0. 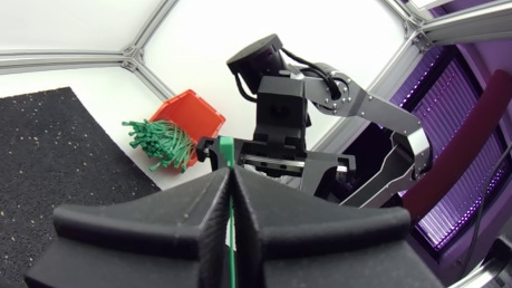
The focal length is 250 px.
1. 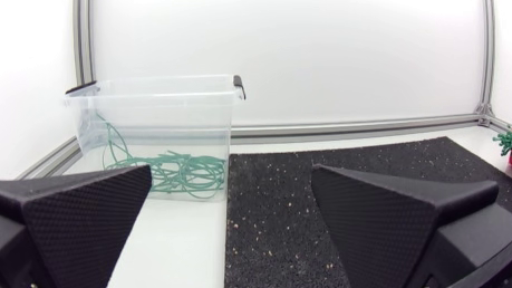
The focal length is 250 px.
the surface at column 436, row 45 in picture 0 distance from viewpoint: 24 in
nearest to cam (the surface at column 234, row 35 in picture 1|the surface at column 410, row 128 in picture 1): the surface at column 234, row 35 in picture 1
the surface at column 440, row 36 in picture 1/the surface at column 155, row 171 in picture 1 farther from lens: the surface at column 440, row 36 in picture 1
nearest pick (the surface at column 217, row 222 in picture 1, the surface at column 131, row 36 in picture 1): the surface at column 217, row 222 in picture 1
